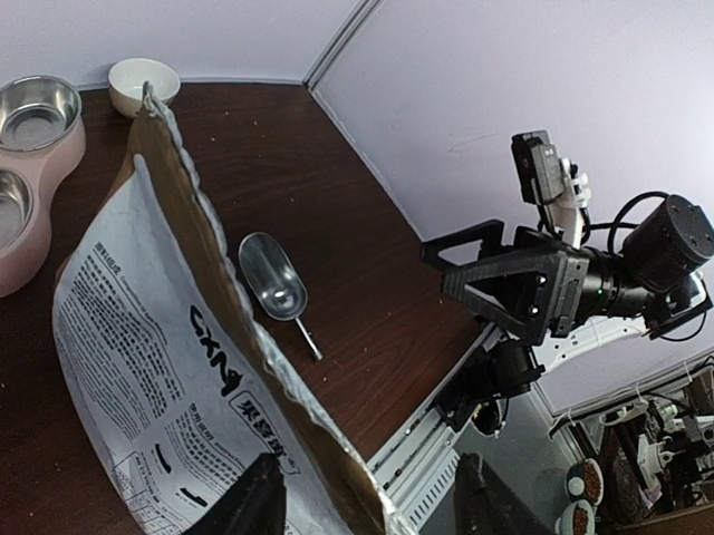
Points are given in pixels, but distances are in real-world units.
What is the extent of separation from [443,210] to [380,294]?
27.9 cm

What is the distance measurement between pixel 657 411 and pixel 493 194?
0.904 m

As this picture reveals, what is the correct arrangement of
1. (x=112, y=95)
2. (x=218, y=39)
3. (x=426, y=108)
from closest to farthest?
(x=112, y=95)
(x=218, y=39)
(x=426, y=108)

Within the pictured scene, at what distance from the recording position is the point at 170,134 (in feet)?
0.413

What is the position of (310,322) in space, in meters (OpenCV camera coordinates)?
(-0.076, 0.061, 0.511)

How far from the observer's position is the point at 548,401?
2.506 ft

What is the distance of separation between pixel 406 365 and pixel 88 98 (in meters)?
0.671

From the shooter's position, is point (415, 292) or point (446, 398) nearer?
point (446, 398)

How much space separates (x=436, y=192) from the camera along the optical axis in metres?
0.785

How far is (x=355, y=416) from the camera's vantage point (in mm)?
477

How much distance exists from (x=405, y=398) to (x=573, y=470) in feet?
1.550

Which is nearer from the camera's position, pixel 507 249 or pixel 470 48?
pixel 507 249

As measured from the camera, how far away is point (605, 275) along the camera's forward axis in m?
0.256

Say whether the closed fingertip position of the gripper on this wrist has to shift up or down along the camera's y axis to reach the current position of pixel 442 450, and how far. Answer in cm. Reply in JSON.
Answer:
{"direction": "down", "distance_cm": 21.1}

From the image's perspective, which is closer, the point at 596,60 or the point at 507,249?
the point at 507,249

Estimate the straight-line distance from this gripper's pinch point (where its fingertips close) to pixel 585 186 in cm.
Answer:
24.6

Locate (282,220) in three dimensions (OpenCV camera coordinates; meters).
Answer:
(-0.130, -0.090, 0.572)

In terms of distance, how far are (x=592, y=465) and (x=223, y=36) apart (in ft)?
3.824

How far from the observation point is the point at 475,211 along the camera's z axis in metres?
0.746

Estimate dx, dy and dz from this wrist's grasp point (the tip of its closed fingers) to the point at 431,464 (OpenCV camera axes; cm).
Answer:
(9.4, 22.1, 41.2)

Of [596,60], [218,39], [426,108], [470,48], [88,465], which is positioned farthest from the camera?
[426,108]

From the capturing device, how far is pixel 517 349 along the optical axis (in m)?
0.534

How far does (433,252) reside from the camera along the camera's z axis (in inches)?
12.33

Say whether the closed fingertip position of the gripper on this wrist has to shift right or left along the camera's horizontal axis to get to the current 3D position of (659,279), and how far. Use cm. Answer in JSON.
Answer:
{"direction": "right", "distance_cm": 21.8}

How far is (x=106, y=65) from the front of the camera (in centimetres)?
45.5

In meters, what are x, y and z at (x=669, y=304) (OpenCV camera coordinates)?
(0.277, 0.024, 0.268)

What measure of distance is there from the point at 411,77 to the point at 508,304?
65.8 centimetres
